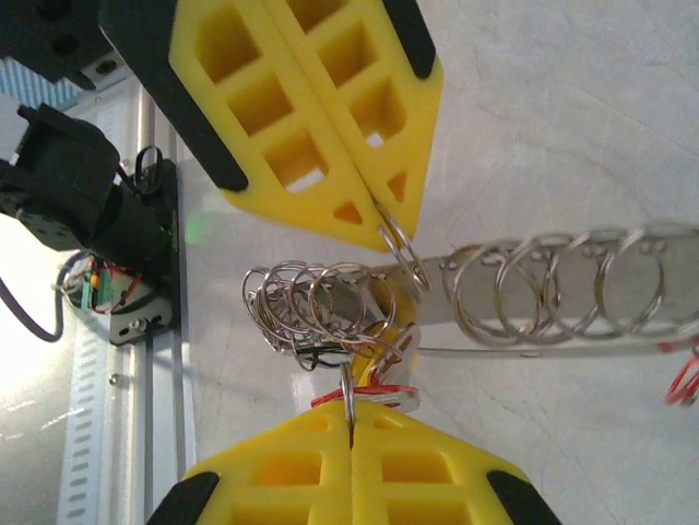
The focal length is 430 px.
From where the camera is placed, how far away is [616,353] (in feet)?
0.83

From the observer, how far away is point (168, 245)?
406 millimetres

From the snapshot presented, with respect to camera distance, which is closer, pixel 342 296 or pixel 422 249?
pixel 342 296

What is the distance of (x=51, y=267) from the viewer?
46.7 cm

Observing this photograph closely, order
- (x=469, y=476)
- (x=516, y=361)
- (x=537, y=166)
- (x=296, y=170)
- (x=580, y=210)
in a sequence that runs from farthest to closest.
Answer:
(x=537, y=166) > (x=580, y=210) > (x=516, y=361) > (x=296, y=170) > (x=469, y=476)

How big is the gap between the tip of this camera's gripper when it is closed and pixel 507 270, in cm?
5.2

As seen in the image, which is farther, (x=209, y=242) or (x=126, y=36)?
(x=209, y=242)

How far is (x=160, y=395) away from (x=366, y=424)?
1.060 ft

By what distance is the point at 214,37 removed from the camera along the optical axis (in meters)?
0.08

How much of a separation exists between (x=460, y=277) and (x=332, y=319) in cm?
3.8

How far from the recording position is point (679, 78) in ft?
1.02

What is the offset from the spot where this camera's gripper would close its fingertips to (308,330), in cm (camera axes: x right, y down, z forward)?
(-1.1, -1.7, 2.6)

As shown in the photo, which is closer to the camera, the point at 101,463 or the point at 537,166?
the point at 537,166

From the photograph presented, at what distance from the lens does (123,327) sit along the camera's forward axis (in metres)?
0.38

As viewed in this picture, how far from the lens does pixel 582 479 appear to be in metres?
0.23

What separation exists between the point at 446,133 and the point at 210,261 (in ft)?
0.78

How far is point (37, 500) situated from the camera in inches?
13.79

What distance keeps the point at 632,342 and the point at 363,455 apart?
250mm

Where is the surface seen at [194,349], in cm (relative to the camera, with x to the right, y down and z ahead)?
(-12.5, 7.1, 35.8)

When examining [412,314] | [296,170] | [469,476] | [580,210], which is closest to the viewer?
[469,476]

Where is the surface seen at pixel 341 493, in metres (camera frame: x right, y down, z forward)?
(0.000, 0.031, 0.058)

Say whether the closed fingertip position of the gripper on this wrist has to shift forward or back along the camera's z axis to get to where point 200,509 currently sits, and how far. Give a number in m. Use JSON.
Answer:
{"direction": "back", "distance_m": 0.038}

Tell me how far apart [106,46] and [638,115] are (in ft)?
1.13

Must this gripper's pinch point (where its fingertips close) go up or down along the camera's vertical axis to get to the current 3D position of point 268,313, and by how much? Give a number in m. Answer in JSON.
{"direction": "up", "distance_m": 0.021}

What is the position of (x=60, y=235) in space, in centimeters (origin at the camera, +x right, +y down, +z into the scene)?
(-21.8, -2.2, 32.6)

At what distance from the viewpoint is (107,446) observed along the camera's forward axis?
34.6cm

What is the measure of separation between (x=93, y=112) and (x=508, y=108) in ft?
1.74
